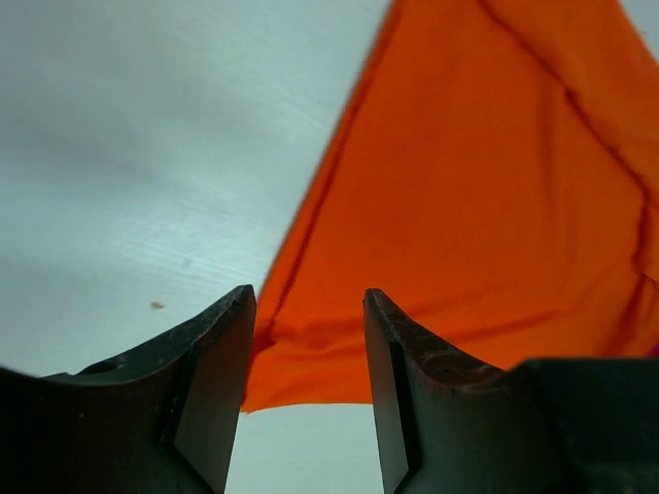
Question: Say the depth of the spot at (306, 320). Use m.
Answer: about 0.272 m

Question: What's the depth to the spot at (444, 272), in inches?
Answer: about 12.5 in

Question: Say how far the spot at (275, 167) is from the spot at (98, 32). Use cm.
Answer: about 9.9 cm

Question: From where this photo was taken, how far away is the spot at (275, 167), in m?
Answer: about 0.224 m

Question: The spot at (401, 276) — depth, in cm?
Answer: about 29.9 cm

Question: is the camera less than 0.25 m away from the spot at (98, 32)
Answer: yes

